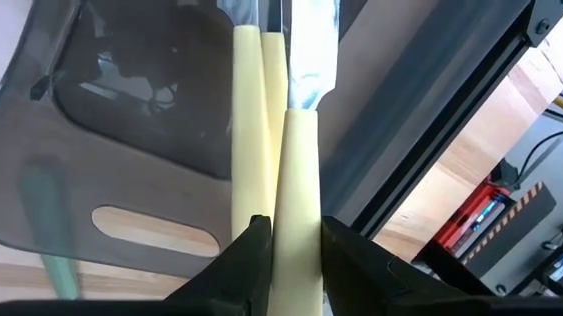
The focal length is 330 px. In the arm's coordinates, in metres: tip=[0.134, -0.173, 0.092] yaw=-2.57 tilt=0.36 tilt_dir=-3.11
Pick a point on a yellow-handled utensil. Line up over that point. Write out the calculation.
Yellow-handled utensil: pixel (297, 150)
Spot straight below the gripper: (276, 190)
Offset right in the picture ≈ 0.000 m
Offset up in the picture ≈ 0.027 m
Picture right, in the arm's axes = (cos(yaw), sin(yaw)) = (cos(-2.57), sin(-2.57)) = (-0.841, -0.541)
Picture up, in the arm's axes = (-sin(yaw), cos(yaw)) = (0.541, -0.841)
Move = offset right × picture right + offset up × picture up = 0.000 × (-0.841, -0.541) + 0.027 × (0.541, -0.841) = (0.015, -0.023) m
Target = tip + move = (0.134, -0.173) + (0.015, -0.023) = (0.149, -0.196) m
Distance to move = √(0.015² + (-0.023)²) = 0.027 m
Lined up already (within 0.02 m)? 0.027 ≥ 0.02, so no
